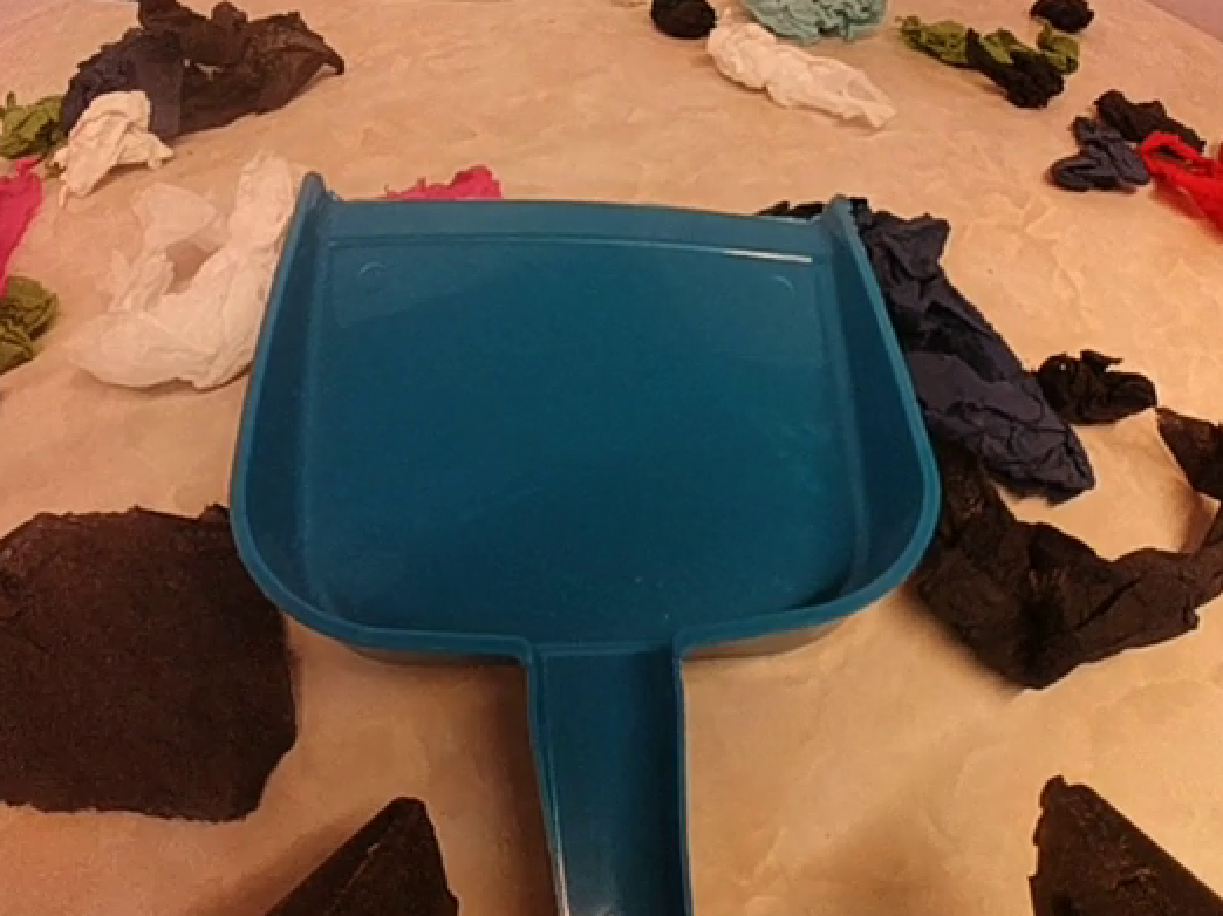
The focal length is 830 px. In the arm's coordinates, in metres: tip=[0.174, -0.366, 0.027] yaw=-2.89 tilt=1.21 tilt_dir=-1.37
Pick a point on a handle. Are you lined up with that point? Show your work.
Handle: pixel (605, 711)
Spot straight below the gripper: (723, 877)
Gap right in the image ≈ -0.018 m
Gap up in the image ≈ 0.020 m
Image right, in the arm's axes = (cos(yaw), sin(yaw)) = (cos(-2.89), sin(-2.89)) = (-0.969, -0.249)
Image up, in the arm's axes = (-sin(yaw), cos(yaw)) = (0.249, -0.969)
Move = gap right × image right + gap up × image up = -0.018 × (-0.969, -0.249) + 0.020 × (0.249, -0.969) = (0.022, -0.015) m
New position = tip + move = (0.174, -0.366) + (0.022, -0.015) = (0.196, -0.381) m
Length of the move = √(0.022² + (-0.015)²) = 0.027 m
Lined up (within 0.02 m)? 0.027 ≥ 0.02, so no
